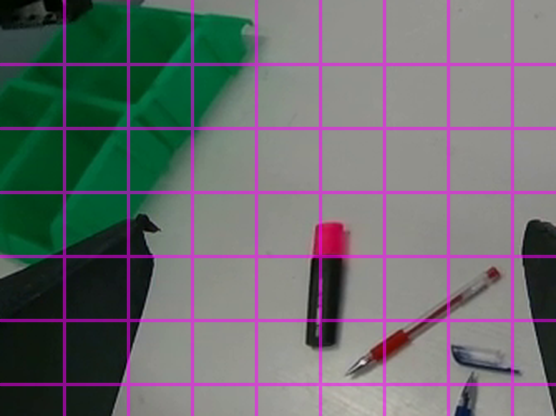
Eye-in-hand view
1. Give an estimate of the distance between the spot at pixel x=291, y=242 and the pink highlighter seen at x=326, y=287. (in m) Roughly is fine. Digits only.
0.07
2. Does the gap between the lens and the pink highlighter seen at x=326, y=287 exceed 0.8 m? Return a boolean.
false
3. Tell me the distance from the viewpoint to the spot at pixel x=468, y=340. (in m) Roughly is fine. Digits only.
0.47
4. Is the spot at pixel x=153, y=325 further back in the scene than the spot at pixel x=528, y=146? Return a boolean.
true
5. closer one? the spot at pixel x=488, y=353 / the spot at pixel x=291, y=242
spot at pixel x=488, y=353
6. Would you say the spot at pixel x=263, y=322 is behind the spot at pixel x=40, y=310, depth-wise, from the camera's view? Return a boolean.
true
